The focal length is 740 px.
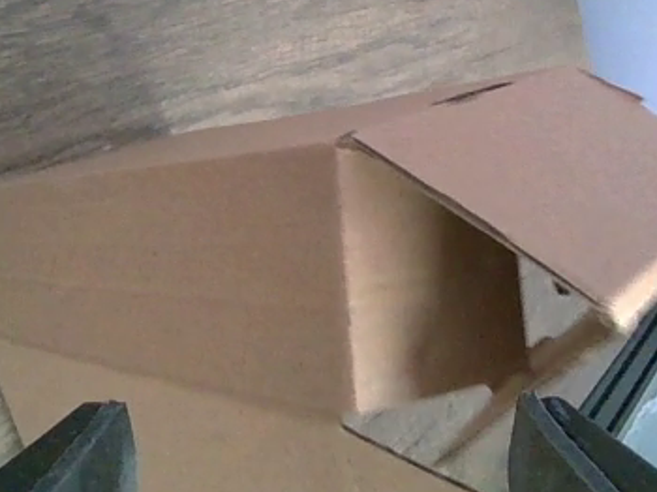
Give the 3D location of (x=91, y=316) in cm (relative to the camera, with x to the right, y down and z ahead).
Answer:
(-6.3, 1.8, 19.7)

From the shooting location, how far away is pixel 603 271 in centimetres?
11.4

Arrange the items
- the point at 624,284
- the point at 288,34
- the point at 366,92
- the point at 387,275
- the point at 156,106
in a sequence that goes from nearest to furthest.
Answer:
the point at 624,284
the point at 387,275
the point at 156,106
the point at 288,34
the point at 366,92

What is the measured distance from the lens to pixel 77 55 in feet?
0.919

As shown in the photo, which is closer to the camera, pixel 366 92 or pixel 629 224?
pixel 629 224

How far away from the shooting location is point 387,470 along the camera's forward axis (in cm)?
14.0

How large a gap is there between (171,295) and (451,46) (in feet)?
1.139

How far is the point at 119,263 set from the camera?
182 millimetres

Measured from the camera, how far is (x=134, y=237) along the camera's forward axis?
175 millimetres

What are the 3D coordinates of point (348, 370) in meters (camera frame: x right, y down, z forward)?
(0.003, 0.022, 0.133)

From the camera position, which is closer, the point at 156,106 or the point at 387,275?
the point at 387,275

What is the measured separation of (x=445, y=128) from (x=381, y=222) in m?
0.023

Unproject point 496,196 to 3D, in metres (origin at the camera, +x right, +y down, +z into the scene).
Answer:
(0.028, -0.008, 0.123)

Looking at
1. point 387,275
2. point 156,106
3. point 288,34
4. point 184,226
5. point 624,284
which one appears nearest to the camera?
point 624,284

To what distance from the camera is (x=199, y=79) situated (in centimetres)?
32.3

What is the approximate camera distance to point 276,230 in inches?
5.46

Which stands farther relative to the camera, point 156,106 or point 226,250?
point 156,106

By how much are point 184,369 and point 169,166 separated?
47 mm

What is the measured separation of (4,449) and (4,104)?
0.124 meters

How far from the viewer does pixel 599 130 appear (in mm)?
159

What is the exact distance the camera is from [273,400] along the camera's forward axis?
151 mm

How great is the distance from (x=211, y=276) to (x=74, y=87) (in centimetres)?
16.0

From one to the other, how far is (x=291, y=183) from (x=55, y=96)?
0.178 metres
